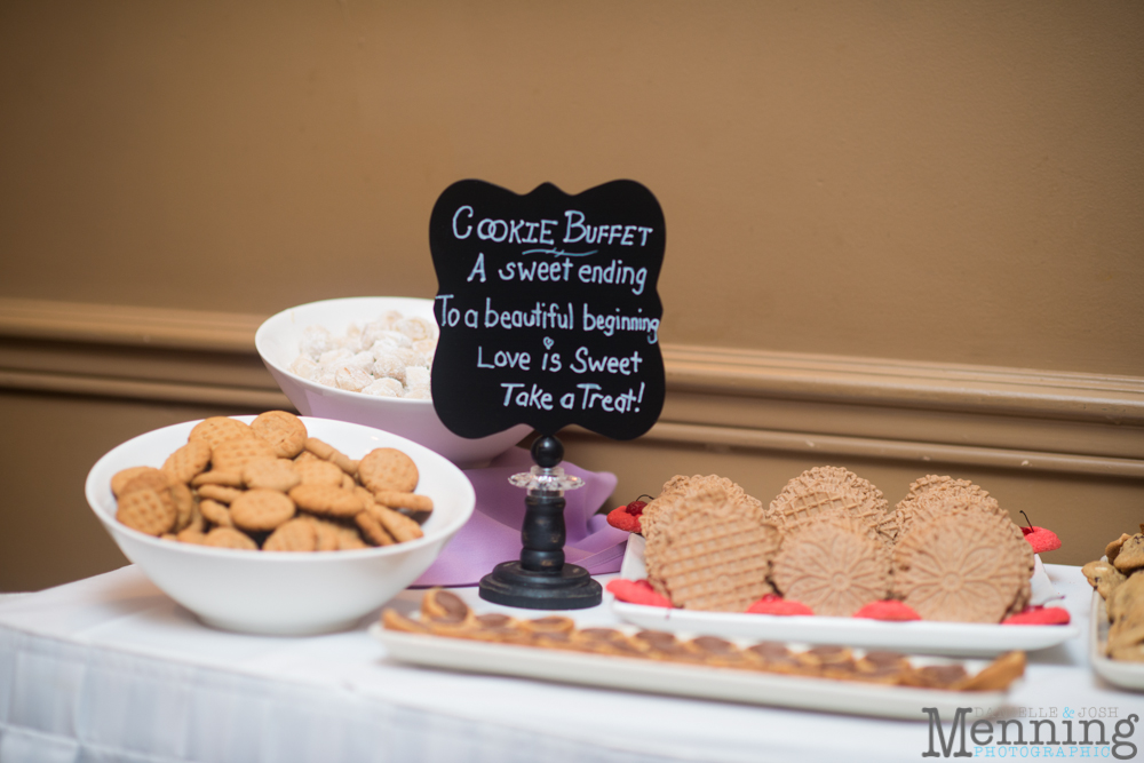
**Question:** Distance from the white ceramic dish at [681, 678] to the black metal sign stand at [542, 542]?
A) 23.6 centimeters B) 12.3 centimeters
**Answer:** A) 23.6 centimeters

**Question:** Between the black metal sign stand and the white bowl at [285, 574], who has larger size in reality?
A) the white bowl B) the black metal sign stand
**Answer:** A) the white bowl

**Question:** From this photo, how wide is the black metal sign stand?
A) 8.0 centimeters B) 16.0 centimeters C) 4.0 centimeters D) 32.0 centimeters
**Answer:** A) 8.0 centimeters

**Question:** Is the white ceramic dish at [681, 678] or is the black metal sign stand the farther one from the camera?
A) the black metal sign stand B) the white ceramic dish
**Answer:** A) the black metal sign stand

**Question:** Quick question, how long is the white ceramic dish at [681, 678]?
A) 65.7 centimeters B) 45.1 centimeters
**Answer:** B) 45.1 centimeters

